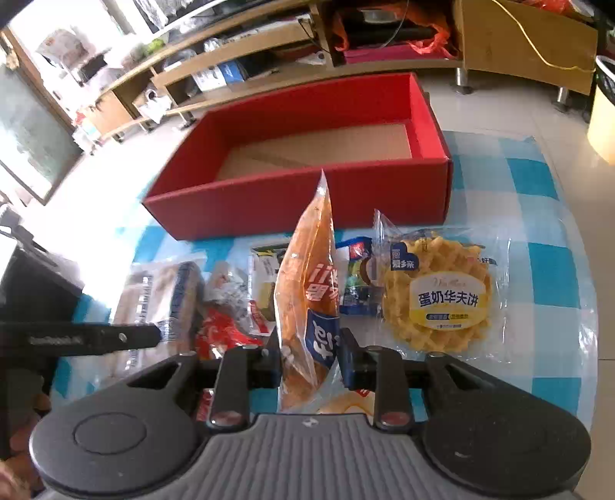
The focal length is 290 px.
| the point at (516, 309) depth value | 17.5 centimeters |
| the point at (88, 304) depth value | 32.1 centimeters |
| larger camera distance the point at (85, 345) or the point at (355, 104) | the point at (355, 104) |
